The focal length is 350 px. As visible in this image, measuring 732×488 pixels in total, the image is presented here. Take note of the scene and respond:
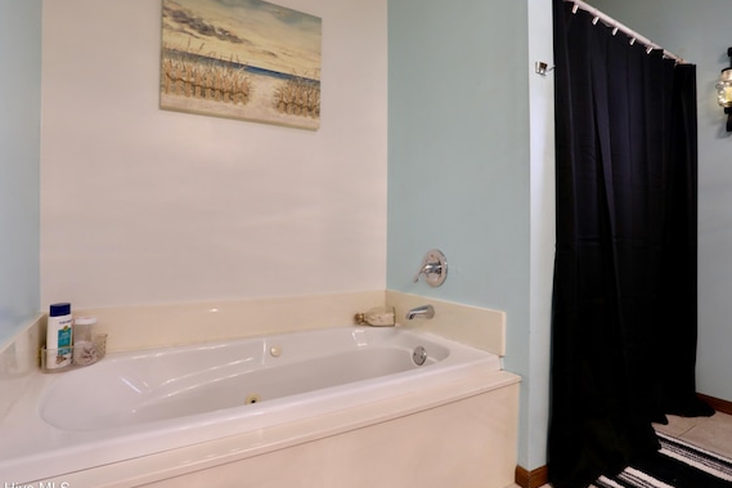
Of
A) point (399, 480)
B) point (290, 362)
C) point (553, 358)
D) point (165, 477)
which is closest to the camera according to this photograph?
point (165, 477)

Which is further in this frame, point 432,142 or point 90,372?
point 432,142

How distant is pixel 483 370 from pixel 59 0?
7.23 feet

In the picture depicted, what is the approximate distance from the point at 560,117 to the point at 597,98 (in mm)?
321

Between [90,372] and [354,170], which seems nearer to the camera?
[90,372]

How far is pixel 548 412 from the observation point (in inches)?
55.9

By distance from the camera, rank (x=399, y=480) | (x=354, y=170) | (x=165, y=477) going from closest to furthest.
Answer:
(x=165, y=477) < (x=399, y=480) < (x=354, y=170)

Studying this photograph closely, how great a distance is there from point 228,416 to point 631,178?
6.69 ft

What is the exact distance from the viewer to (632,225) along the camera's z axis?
1787 mm

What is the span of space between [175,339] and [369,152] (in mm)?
1394

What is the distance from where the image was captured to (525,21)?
1.37 metres

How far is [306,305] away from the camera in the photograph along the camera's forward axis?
1.87m

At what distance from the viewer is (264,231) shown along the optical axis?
69.5 inches

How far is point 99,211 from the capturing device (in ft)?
4.75

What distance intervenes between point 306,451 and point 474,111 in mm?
1465

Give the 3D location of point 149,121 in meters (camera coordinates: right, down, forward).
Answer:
(-0.94, -0.53, 1.52)

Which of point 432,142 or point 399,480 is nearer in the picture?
point 399,480

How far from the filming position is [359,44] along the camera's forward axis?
204 cm

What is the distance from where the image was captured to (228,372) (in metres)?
1.55

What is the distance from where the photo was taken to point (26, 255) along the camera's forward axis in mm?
1196

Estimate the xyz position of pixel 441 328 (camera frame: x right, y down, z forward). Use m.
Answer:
(0.36, 0.40, 1.69)

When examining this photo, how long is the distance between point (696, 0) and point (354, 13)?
2.09m

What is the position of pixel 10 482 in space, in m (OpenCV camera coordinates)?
(-0.70, 0.47, 0.70)
